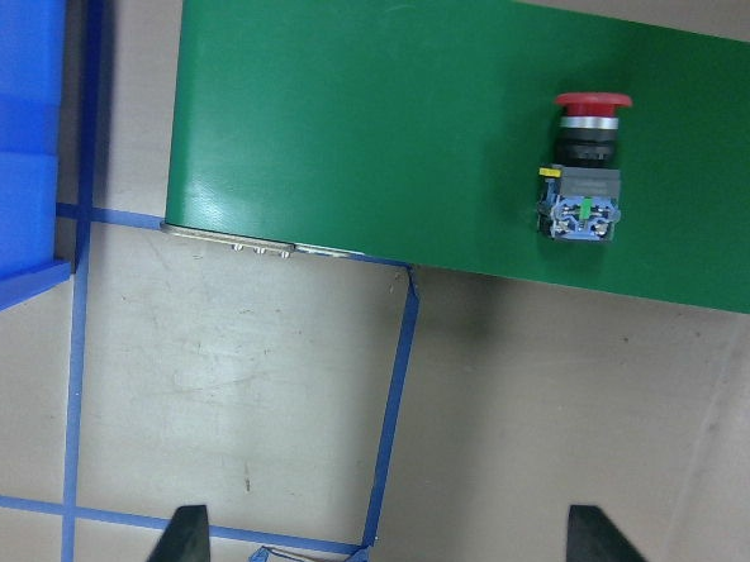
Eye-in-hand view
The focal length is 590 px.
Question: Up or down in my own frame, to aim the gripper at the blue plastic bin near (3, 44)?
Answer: Up.

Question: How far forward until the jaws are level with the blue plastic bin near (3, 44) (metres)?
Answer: 0.176m.

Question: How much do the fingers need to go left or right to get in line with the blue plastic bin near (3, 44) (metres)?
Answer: 0.200m to the left.

